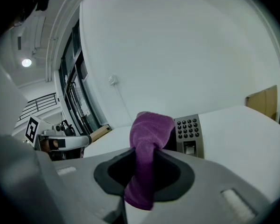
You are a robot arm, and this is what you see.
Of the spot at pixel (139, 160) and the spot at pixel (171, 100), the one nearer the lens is the spot at pixel (139, 160).
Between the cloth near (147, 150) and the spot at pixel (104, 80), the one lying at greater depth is the spot at pixel (104, 80).
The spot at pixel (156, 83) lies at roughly 53 centimetres from the camera.
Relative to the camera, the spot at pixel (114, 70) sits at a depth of 65 centimetres.
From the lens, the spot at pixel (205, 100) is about 41 centimetres away.
